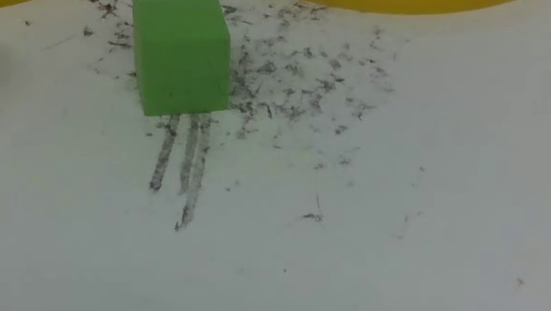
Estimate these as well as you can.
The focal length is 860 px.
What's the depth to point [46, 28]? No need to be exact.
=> 39 cm.
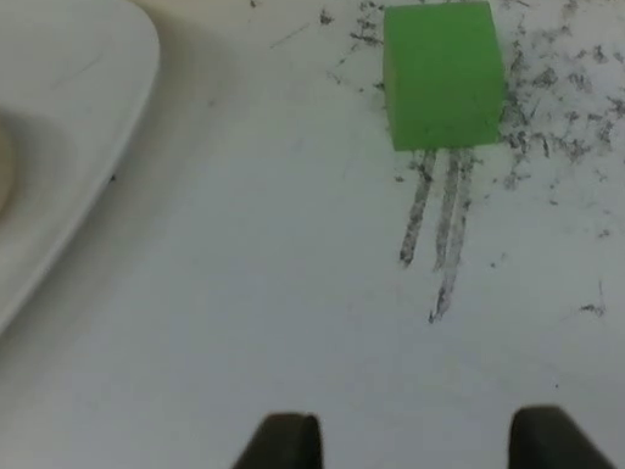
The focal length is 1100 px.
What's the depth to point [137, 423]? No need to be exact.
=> 31 cm.
